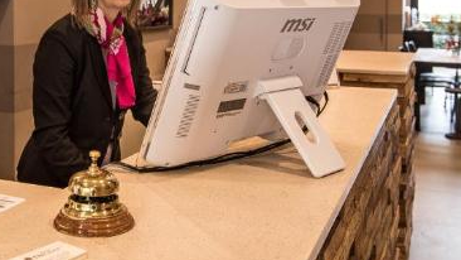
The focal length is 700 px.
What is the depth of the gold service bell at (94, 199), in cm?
107.6
